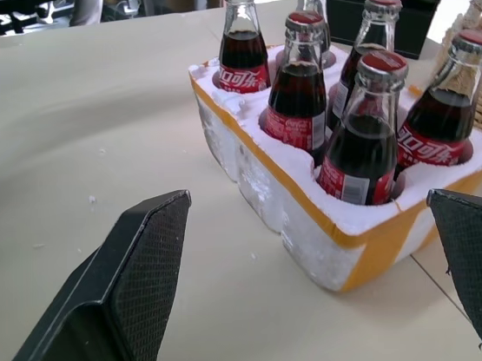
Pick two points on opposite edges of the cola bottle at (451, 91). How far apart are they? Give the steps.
Physical size: about 9.4 cm
Endpoints: (421, 161), (478, 31)
Apparent size = sqrt((478 - 421)^2 + (161 - 31)^2) = 142 px
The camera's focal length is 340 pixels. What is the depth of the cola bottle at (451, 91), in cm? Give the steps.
Distance from the camera = focal length * physical size / apparent size = 340 * 9.4 / 142 = 22.5 cm
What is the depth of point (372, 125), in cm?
20.7
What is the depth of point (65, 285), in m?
0.060
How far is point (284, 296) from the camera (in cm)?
29.2
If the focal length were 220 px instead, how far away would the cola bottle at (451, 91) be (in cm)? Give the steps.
Distance from the camera = focal length * physical size / apparent size = 220 * 9.4 / 142 = 14.6 cm
